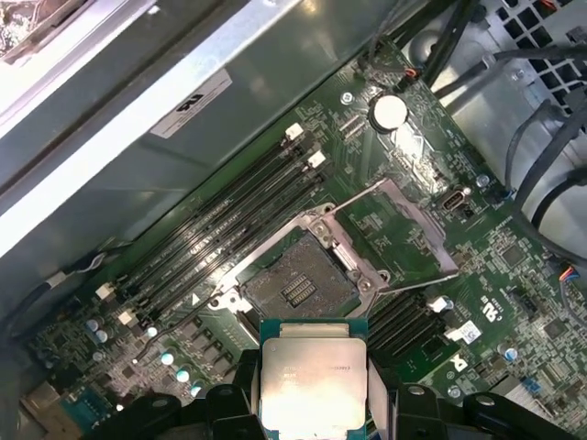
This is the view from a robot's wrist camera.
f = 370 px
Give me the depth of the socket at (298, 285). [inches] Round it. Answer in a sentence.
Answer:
From where the picture was taken, the socket at (298, 285) is about 9 in away.
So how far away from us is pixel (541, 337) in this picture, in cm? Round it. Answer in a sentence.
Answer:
The range from the camera to pixel (541, 337) is 24 cm.
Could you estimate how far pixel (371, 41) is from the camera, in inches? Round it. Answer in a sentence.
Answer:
The distance between the lens and pixel (371, 41) is 9 in.
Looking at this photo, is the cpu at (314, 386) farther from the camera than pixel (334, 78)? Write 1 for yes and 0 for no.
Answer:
0
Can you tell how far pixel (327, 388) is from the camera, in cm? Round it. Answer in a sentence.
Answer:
Seen from the camera, pixel (327, 388) lies at a depth of 15 cm.
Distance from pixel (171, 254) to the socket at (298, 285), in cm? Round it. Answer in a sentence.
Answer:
As the crow flies, the socket at (298, 285) to pixel (171, 254) is 8 cm.
